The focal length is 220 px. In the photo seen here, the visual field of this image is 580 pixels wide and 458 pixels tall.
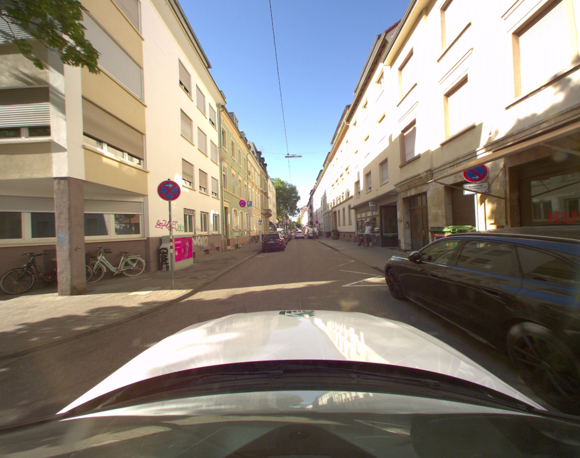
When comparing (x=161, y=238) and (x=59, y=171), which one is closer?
(x=59, y=171)

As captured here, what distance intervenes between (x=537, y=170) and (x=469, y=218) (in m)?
2.02

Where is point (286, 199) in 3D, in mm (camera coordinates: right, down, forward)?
(-2588, -10214, 79493)

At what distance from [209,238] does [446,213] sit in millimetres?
13290

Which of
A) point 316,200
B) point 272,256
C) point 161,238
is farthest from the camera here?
point 316,200

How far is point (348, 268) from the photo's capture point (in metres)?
8.66

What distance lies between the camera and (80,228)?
5.95 metres

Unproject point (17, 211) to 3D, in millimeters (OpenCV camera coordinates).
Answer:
(-8321, -472, 6528)

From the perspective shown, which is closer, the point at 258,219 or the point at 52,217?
the point at 52,217

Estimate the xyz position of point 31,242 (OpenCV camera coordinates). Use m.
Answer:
(-8.16, 0.45, 6.75)

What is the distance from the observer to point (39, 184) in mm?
6270

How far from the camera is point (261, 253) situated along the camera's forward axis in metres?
16.6

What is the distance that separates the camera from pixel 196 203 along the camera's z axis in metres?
12.9

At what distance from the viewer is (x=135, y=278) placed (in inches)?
302

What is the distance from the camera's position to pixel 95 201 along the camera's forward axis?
7742 mm

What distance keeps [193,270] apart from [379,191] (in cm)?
1209

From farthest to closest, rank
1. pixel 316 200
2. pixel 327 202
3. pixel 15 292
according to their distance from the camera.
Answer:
1. pixel 316 200
2. pixel 327 202
3. pixel 15 292

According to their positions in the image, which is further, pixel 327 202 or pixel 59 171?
pixel 327 202

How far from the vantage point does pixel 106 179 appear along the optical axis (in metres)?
6.82

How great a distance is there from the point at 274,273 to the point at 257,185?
27393 millimetres

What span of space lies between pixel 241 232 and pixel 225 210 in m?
4.57

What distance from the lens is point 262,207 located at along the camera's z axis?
1480 inches

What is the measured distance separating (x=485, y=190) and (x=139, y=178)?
38.5 ft
